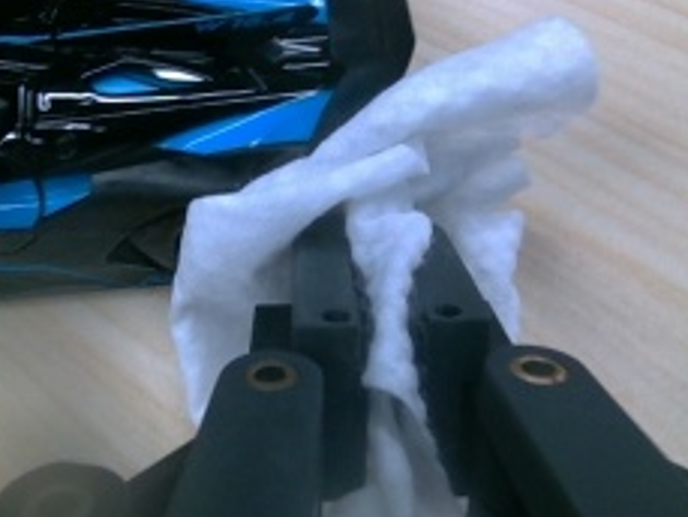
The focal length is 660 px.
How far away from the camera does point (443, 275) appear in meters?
0.076

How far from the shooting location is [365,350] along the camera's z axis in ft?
0.241

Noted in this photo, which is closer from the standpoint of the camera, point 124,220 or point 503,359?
point 503,359

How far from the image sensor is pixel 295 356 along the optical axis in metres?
0.065

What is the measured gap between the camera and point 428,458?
0.075m

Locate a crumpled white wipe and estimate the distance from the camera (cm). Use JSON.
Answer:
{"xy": [422, 154], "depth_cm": 8.0}

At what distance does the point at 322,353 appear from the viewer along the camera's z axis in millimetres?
68

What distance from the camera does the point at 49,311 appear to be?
0.387ft

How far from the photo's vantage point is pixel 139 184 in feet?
0.329

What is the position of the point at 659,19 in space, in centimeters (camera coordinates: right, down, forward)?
(6.9, -5.2, 14.4)

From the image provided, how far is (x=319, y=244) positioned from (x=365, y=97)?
0.090 ft

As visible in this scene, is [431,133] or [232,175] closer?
[431,133]

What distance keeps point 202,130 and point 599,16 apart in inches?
3.78

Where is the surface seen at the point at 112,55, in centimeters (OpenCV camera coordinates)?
(-3.9, -3.4, 10.6)

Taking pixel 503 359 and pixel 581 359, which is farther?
pixel 581 359

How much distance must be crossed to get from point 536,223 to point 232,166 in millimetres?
56

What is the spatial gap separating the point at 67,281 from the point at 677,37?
0.134 metres

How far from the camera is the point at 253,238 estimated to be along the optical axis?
0.085 metres
